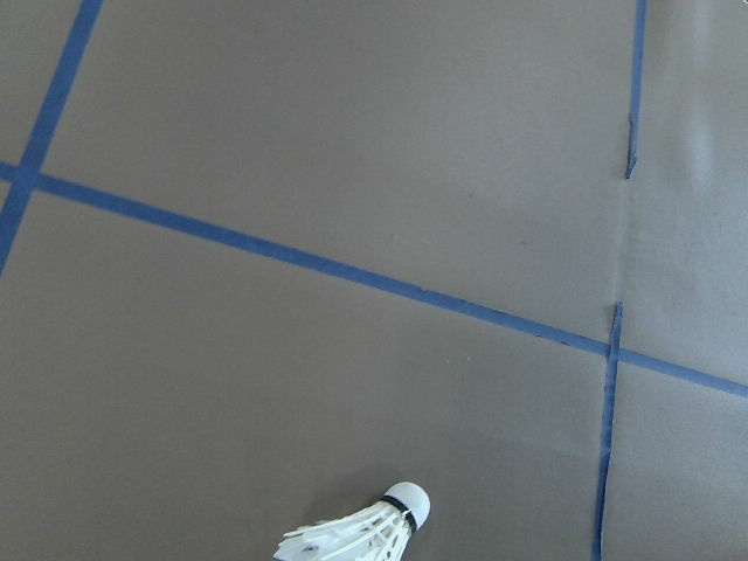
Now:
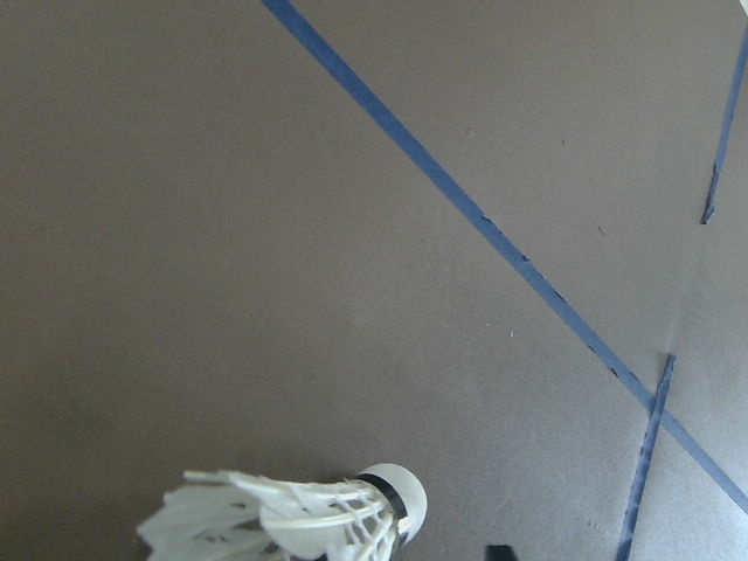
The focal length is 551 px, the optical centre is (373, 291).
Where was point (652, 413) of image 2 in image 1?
[609, 356]
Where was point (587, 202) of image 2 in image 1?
[506, 228]
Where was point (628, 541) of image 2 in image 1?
[607, 454]
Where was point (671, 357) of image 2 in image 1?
[618, 306]
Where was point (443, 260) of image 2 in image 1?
[402, 335]
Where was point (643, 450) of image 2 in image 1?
[606, 387]
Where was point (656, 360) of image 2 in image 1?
[603, 315]
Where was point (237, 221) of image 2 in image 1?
[266, 384]
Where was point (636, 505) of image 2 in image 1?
[609, 427]
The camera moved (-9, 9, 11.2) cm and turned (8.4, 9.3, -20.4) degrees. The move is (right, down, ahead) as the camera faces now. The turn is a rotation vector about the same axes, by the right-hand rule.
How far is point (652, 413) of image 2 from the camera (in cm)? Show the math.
In image 1: (609, 356)
Lens distortion: small
Corrected for the turn = (609, 356) rotated by (-8.4, -9.3, 20.4) degrees = (467, 496)
Disparity in x = 467 - 652 = -185 px
Pixels from centre = 467 - 373 = 94 px
Depth = (focal length × move right - pixels from centre × move ahead) / disparity = (551 × (-9) - 94 × 11.2) / (-185) = (-4959 - 1052.8) / (-185) = -6011.8 / (-185) = 32.5 cm
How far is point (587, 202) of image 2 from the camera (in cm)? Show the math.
In image 1: (506, 228)
Lens distortion: small
Corrected for the turn = (506, 228) rotated by (-8.4, -9.3, 20.4) degrees = (415, 342)
Disparity in x = 415 - 587 = -172 px
Pixels from centre = 415 - 373 = 42 px
Depth = (focal length × move right - pixels from centre × move ahead) / disparity = (551 × (-9) - 42 × 11.2) / (-172) = (-4959 - 470.4) / (-172) = -5429.4 / (-172) = 31.6 cm
